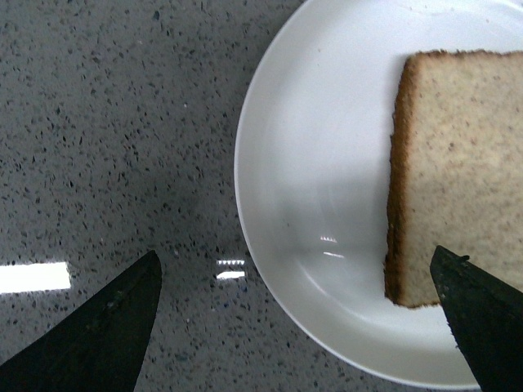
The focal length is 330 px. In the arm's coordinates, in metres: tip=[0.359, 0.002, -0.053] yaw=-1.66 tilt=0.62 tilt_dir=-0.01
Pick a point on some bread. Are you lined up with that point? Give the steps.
Bread: at (456, 189)
Where the gripper would land if it went straight down: (288, 251)
Offset right in the image ~ 0.067 m
Offset up in the image ~ 0.027 m
Image right, in the arm's axes = (cos(yaw), sin(yaw)) = (cos(-1.66), sin(-1.66)) = (-0.089, -0.996)
Image up, in the arm's axes = (-sin(yaw), cos(yaw)) = (0.996, -0.089)
Move = offset right * image right + offset up * image up = 0.067 * (-0.089, -0.996) + 0.027 * (0.996, -0.089) = (0.021, -0.069) m
New position = tip + move = (0.359, 0.002) + (0.021, -0.069) = (0.380, -0.067) m
Length of the move = sqrt(0.021**2 + (-0.069)**2) = 0.072 m
Lined up (within 0.02 m)? 0.072 >= 0.02, so no
